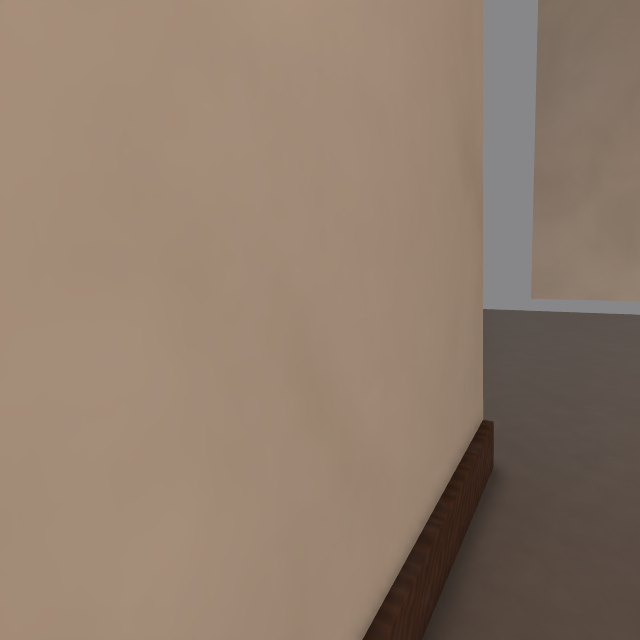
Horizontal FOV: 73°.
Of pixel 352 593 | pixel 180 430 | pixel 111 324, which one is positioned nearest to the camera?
pixel 111 324

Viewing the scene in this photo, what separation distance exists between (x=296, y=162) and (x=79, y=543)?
0.251 metres

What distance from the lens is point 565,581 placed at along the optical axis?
1.953 feet

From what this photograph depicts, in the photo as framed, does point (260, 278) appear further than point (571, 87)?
No

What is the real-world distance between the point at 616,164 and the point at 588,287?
575mm

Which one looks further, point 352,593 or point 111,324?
point 352,593

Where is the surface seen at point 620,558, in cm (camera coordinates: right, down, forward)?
(43.1, 34.2, 62.5)

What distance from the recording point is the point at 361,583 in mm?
425

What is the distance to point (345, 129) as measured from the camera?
355 millimetres

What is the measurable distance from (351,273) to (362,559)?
27.8 centimetres

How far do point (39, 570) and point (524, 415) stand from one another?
3.573 ft

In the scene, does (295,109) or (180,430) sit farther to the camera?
(295,109)

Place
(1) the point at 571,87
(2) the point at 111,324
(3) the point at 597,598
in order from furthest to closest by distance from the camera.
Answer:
(1) the point at 571,87, (3) the point at 597,598, (2) the point at 111,324

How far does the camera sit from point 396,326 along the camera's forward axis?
1.527ft

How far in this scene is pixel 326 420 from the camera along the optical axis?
13.91 inches

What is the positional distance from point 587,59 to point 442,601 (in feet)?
7.570

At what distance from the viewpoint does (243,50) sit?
25.3 cm

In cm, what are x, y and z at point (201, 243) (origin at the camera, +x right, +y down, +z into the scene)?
(-6.4, -4.1, 23.4)

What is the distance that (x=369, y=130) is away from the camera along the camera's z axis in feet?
1.280

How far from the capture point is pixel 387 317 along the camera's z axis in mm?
444

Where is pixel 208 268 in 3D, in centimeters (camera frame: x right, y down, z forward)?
(-6.1, -2.8, 23.9)

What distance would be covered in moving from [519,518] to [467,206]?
517mm

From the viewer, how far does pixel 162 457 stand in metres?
0.220
